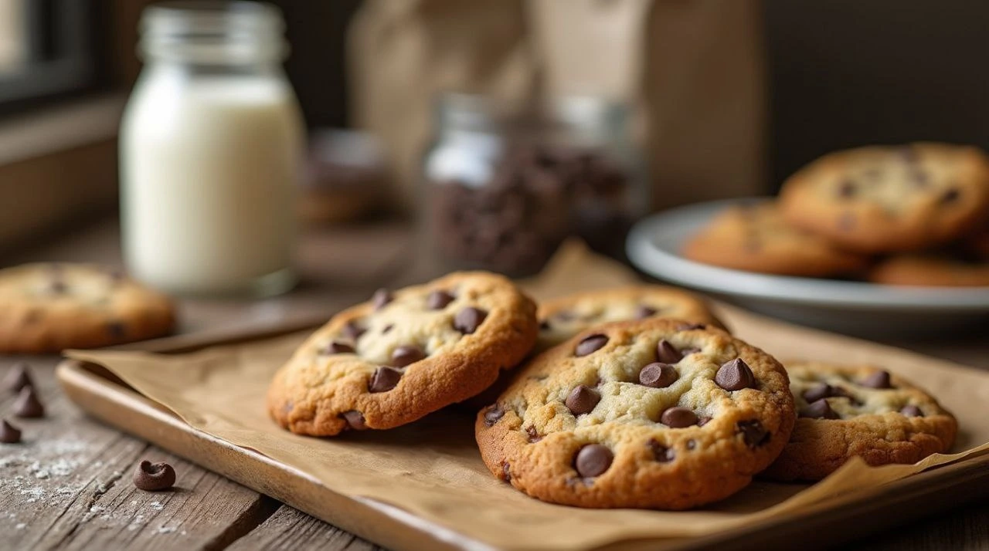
The spot at column 913, row 249 or the cookie on wooden table at column 638, row 419, which one's closer? Format: JSON
Answer:
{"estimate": "cookie on wooden table at column 638, row 419"}
From this vantage point, how far off is the spot at column 661, row 424 in cm? Format: JSON
Answer:
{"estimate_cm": 43.5}
The spot at column 453, row 366 — depth in cm? Format: JSON
Answer:
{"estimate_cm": 46.1}
Depth to the spot at column 735, row 371, please. Use cm. Format: JSON
Answer:
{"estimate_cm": 44.0}
